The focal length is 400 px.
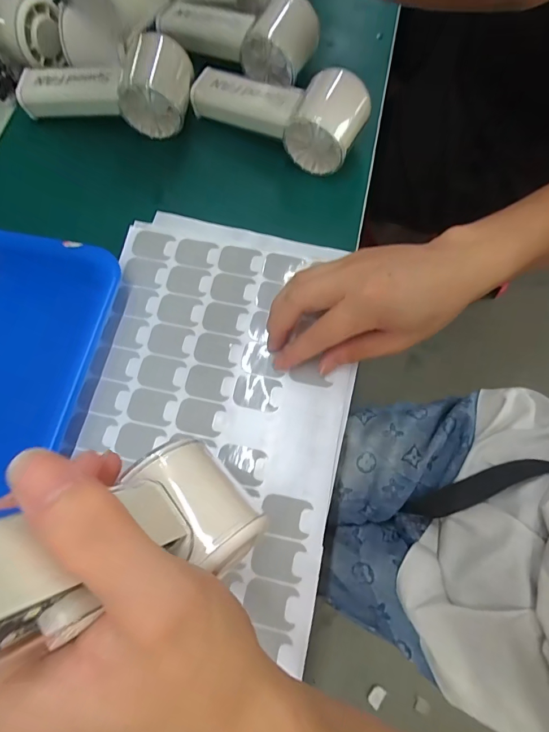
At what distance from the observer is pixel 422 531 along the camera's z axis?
1.320 ft

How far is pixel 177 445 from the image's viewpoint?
7.49 inches

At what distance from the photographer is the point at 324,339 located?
267mm

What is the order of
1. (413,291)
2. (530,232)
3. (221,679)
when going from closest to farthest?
(221,679)
(413,291)
(530,232)

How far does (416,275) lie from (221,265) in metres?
0.154

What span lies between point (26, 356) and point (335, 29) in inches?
16.96

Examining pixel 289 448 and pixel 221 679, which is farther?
pixel 289 448

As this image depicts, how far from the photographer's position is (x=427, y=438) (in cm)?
40.3

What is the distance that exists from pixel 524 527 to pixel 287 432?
0.222 m

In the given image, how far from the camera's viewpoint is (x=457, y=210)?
0.638m

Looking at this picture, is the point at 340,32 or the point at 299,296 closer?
the point at 299,296

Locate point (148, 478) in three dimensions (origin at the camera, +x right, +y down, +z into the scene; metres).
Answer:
(-0.056, 0.050, 0.176)

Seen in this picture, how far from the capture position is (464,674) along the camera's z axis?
346 millimetres

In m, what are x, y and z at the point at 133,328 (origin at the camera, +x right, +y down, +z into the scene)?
(-0.110, -0.029, 0.308)

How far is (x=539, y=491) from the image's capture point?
349 millimetres

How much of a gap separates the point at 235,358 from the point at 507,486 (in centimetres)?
27.6

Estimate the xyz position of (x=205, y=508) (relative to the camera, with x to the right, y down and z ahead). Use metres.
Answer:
(-0.030, 0.063, 0.173)

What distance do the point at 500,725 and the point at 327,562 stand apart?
0.197m

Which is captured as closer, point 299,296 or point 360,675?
point 299,296

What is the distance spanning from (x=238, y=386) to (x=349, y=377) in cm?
8.2

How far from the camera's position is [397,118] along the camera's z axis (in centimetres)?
53.9

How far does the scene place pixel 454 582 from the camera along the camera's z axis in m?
0.352

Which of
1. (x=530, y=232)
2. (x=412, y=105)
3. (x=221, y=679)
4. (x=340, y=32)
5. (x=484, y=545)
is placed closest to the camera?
(x=221, y=679)
